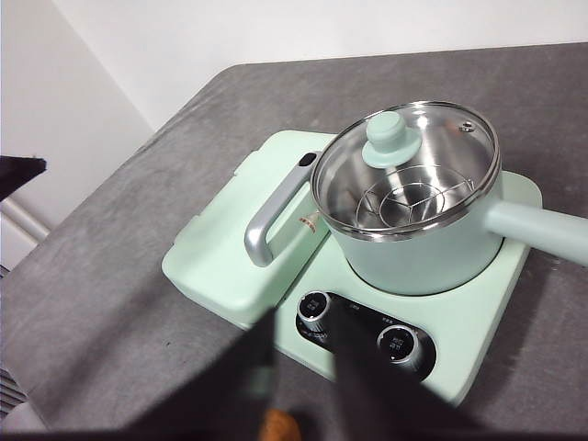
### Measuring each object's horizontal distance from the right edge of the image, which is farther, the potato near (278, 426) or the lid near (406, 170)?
the potato

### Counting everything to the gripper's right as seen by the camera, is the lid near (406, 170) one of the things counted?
yes

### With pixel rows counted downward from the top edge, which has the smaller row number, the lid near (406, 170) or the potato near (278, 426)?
the lid

